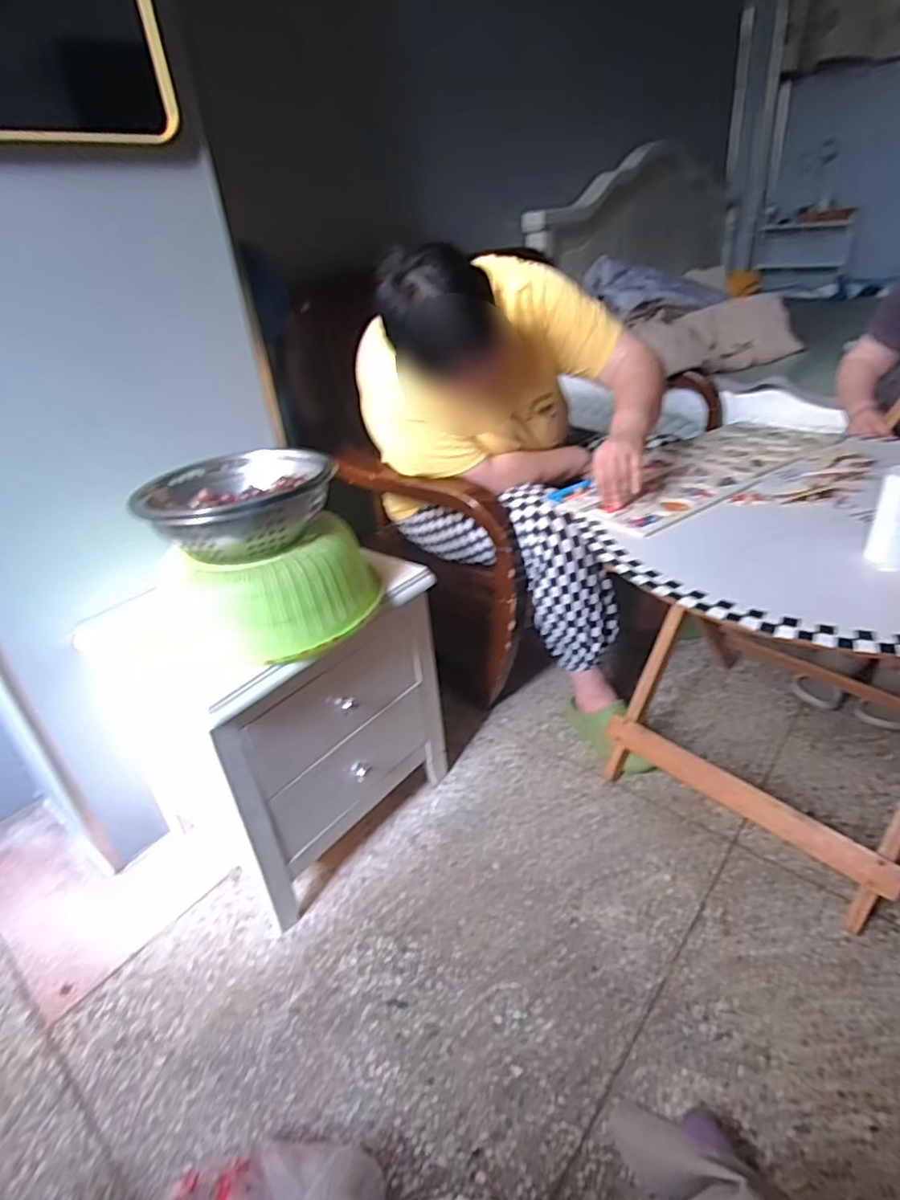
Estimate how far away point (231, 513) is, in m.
0.896
